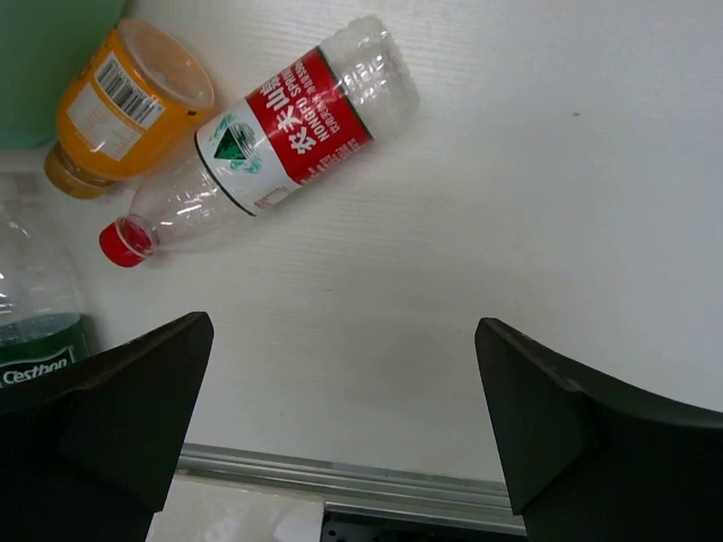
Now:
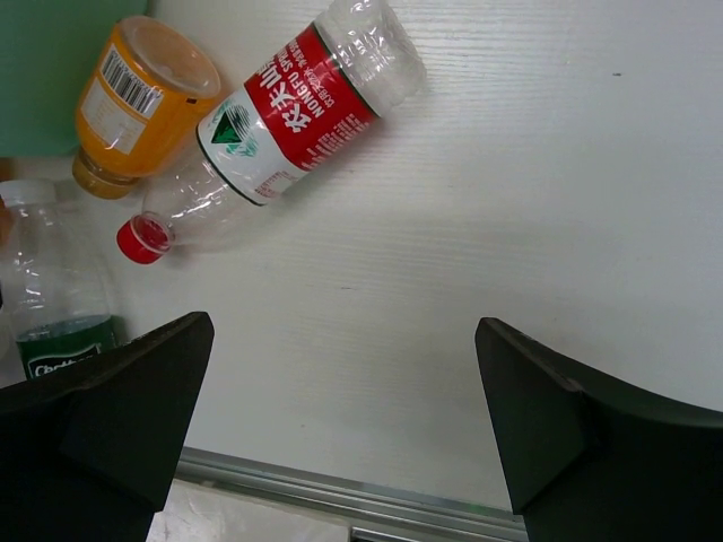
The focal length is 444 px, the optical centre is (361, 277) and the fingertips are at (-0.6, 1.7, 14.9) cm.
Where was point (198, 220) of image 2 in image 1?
[187, 228]
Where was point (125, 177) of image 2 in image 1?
[104, 179]
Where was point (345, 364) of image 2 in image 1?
[325, 358]
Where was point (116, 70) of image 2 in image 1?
[116, 80]
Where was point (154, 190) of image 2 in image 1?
[142, 196]
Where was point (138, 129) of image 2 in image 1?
[133, 138]
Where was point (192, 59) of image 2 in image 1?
[186, 67]
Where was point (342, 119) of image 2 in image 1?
[344, 143]
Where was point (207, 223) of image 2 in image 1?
[195, 230]
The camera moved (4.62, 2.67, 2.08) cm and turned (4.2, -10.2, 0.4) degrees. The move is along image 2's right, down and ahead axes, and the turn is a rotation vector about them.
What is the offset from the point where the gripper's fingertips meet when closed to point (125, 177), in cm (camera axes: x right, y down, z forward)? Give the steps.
Match in image 1: (104, 179)
Lens distortion: small
Without the rotation = (104, 179) rotated by (-4.2, 10.2, -0.4) degrees = (203, 220)
Shift in x = 203 - 125 = 78 px
Pixels from centre = 203 - 361 = -158 px
Depth = (focal length * move right - pixels from centre * move ahead) / shift = (444 * 4.62 - (-158) * 2.08) / 78 = (2051.28 - (-328.64)) / 78 = 2379.92 / 78 = 30.5 cm
Right of the camera ~ -16.4 cm
Down from the camera ~ -6.9 cm
Offset = (right, down, depth) - fingertips = (-16.4, -6.9, 30.5) - (-0.6, 1.7, 14.9) = (-15.8, -8.6, 15.6) cm
Is that point where the fingertips would close? no
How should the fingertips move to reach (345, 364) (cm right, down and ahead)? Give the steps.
Match in image 1: (325, 358)
Lens distortion: small
Without the rotation = (325, 358) rotated by (-4.2, 10.2, -0.4) degrees = (405, 392)
Shift in x = 405 - 345 = 60 px
Pixels from centre = 405 - 361 = 44 px
Depth = (focal length * move right - pixels from centre * move ahead) / shift = (444 * 4.62 - 44 * 2.08) / 60 = (2051.28 - 91.52) / 60 = 1959.76 / 60 = 32.7 cm
Right of the camera = (x - centre x) * depth / focal length = (345 - 361) * 32.7 / 444 = -1.2 cm
Down from the camera = (y - centre y) * depth / focal length = (364 - 277) * 32.7 / 444 = 6.4 cm
Offset = (right, down, depth) - fingertips = (-1.2, 6.4, 32.7) - (-0.6, 1.7, 14.9) = (-0.6, 4.7, 17.8) cm
Is that point where the fingertips would close? no
